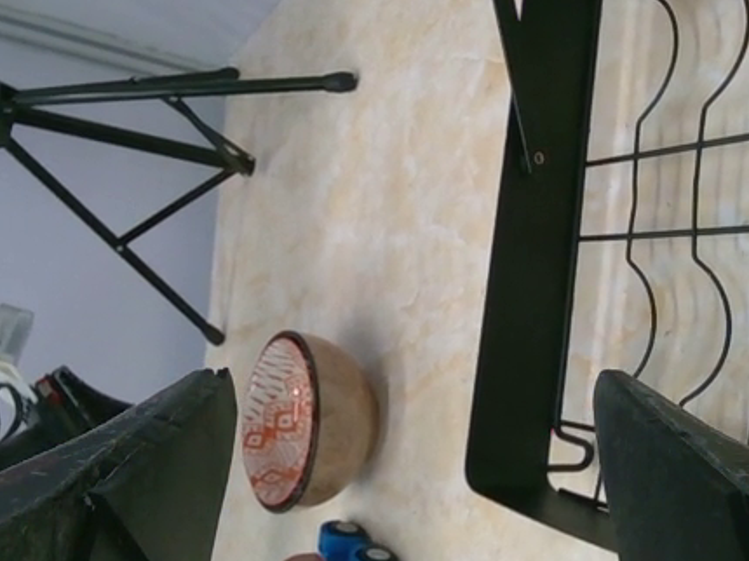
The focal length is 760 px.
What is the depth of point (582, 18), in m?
0.371
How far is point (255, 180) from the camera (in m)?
0.851
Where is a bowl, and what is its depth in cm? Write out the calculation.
Pixel: (328, 406)
Edge pixels: (309, 335), (309, 506)
Apparent size = 506 − 335 = 171 px
Actual size ≈ 11.6 cm
Distance = focal length × actual size / apparent size = 760 × 11.6 / 171 = 51.6 cm
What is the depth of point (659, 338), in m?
0.352
